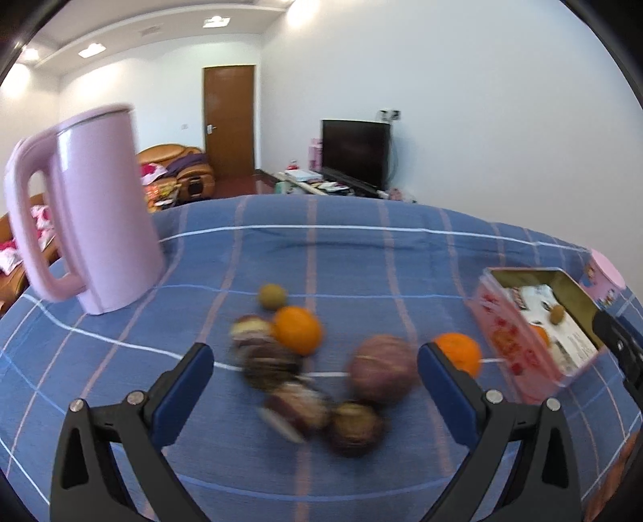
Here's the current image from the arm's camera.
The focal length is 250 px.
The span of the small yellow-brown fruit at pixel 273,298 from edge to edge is three centimetres.
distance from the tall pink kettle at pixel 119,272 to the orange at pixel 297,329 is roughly twenty centimetres
